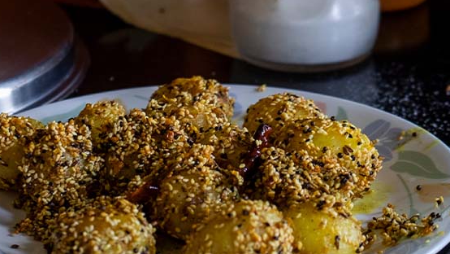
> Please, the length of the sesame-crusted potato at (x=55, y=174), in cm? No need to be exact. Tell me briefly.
5 cm or so.
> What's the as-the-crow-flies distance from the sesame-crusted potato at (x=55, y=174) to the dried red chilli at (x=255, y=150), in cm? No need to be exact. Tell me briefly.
Looks like 9 cm.
